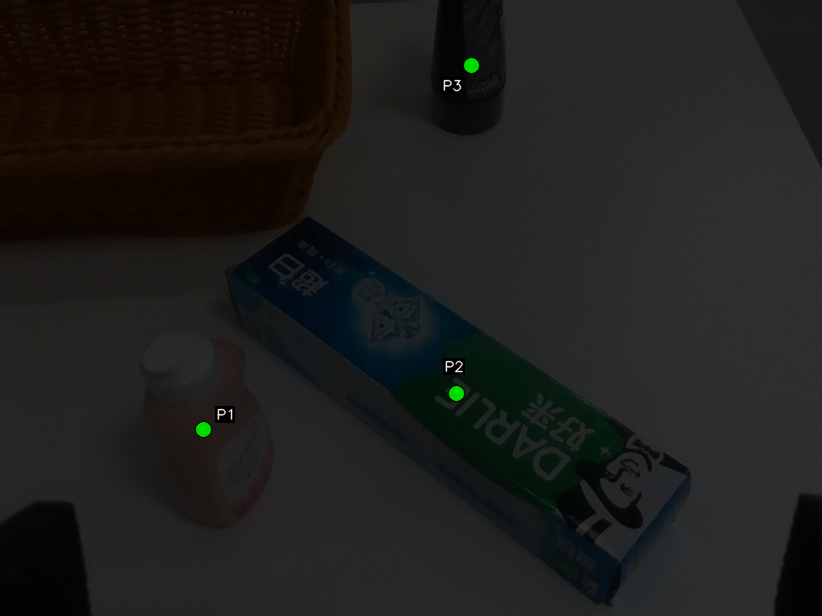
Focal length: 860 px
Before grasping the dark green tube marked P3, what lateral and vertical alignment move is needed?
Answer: I'd say 1.1 in to the right and 1.3 in up.
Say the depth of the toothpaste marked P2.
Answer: 15.2 in.
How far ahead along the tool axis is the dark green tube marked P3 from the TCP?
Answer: 17.3 in from the fingertips.
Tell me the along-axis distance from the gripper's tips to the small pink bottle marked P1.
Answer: I'd say 7.9 in.
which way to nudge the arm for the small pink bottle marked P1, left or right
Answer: Hmm, left.
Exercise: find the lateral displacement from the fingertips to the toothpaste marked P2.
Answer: Maybe 0.6 in to the right.
